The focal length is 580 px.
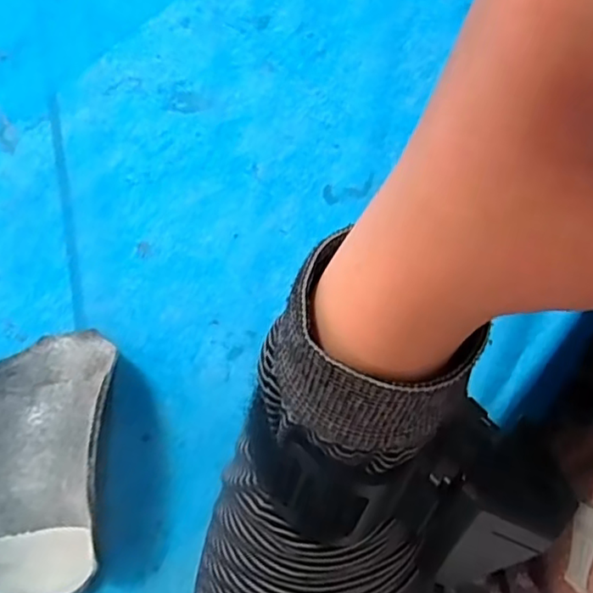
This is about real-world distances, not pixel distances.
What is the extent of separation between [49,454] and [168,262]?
0.421 feet

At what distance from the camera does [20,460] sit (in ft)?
1.290

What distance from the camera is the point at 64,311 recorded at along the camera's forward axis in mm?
426

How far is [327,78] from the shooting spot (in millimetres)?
430

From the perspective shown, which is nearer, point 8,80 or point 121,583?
point 121,583

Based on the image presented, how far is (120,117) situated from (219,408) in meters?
0.238

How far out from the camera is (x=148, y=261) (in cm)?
42.4

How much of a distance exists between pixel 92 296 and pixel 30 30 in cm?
25.3

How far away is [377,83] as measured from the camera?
16.55 inches

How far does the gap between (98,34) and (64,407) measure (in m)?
0.299

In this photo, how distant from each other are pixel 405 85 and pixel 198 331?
0.752ft

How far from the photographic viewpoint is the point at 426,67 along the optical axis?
414 mm

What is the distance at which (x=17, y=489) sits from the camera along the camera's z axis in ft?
1.280

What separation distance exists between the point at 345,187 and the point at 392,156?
0.040m

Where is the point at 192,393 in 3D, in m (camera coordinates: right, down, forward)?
(-0.058, 0.054, 0.391)

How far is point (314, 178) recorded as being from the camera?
410 millimetres

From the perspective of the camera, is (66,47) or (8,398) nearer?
(8,398)

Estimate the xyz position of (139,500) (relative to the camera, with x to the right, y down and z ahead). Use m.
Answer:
(-0.082, 0.109, 0.378)

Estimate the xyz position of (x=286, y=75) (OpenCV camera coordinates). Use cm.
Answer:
(-0.6, -17.5, 43.8)

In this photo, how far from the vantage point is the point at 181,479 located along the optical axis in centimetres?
37.8
